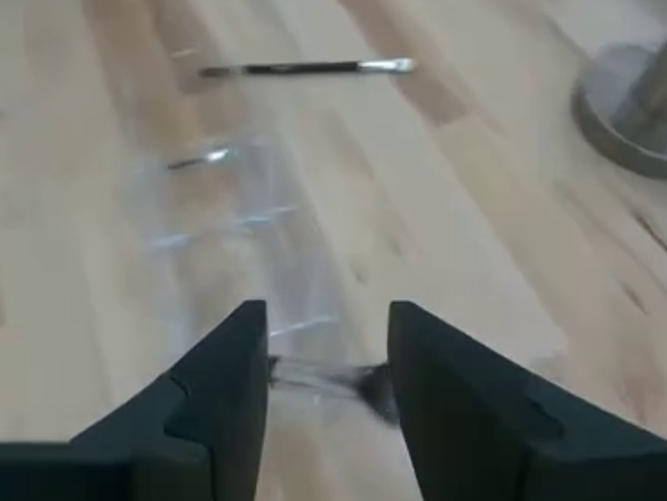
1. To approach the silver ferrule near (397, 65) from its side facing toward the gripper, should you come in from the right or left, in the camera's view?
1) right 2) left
2
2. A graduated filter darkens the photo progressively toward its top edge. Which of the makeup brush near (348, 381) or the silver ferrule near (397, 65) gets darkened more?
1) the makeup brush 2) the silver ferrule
2
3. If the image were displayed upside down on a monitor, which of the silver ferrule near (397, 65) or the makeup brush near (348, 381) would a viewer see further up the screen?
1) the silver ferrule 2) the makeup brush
2
